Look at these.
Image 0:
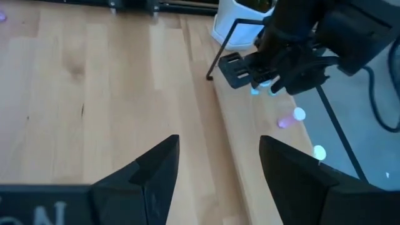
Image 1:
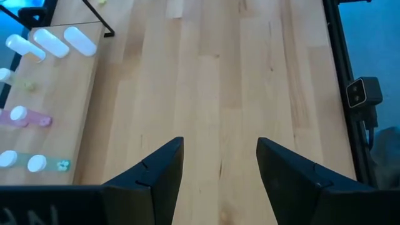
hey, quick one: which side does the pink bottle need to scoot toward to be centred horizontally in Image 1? right
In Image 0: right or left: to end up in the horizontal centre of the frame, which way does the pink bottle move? left
